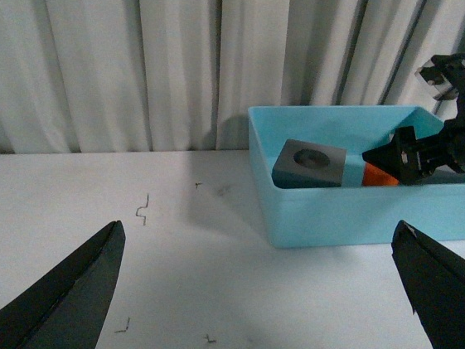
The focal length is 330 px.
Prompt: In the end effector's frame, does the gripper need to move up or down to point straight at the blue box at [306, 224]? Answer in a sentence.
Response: To aim directly at the blue box at [306, 224], the end effector must shift, in its own frame, down.

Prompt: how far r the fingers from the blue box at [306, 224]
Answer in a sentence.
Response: The Euclidean distance from the gripper fingertips to the blue box is 321 millimetres.

